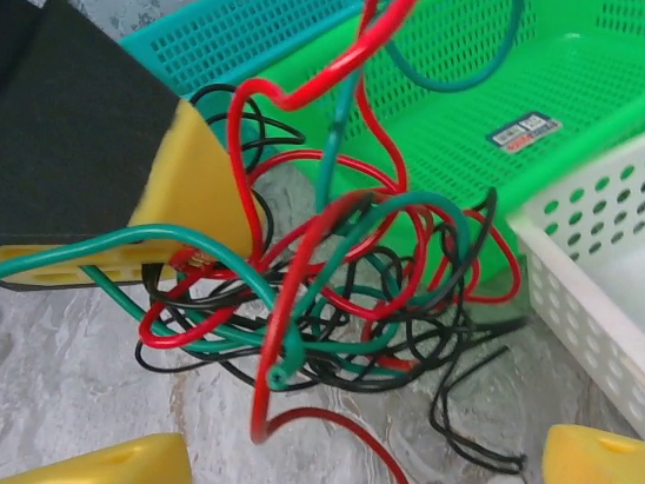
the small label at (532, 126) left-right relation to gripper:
Right
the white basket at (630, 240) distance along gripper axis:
18.3 cm
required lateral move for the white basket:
Right
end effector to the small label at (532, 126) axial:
32.7 cm
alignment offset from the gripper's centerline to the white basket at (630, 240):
15.9 cm right, then 2.4 cm down
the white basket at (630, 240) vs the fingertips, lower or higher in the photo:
Higher
